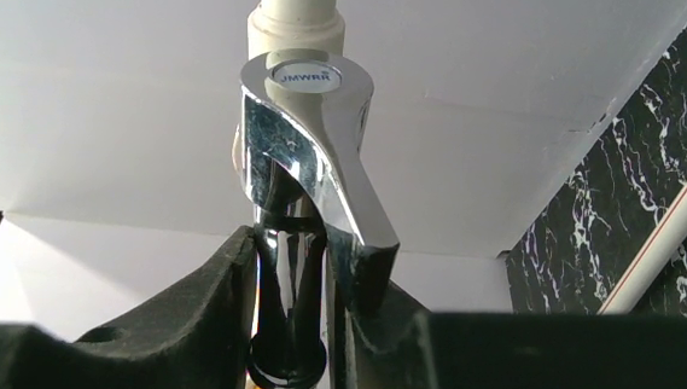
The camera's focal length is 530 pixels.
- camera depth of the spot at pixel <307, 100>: 0.106 metres.
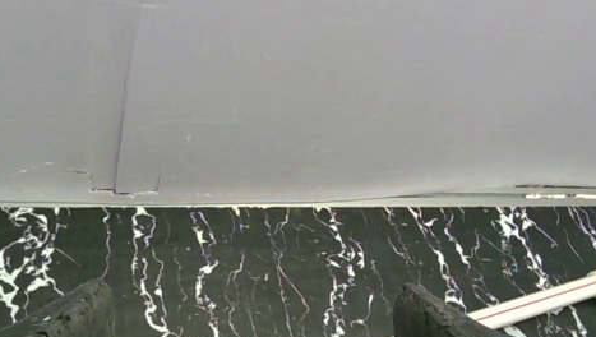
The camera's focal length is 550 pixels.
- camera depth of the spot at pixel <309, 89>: 0.530 metres.
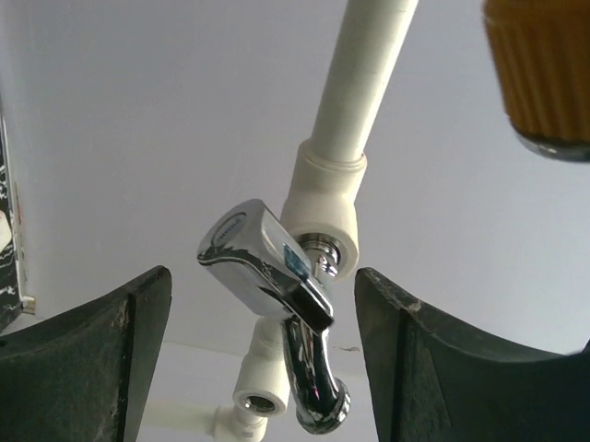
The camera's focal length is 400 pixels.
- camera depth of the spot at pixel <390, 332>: 0.100 metres.
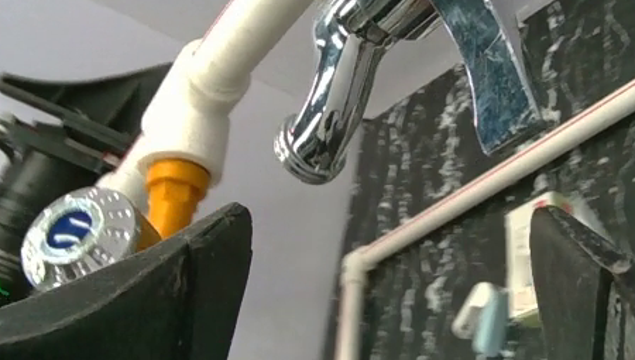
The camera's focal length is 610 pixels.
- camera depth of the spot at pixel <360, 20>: 0.145 metres.
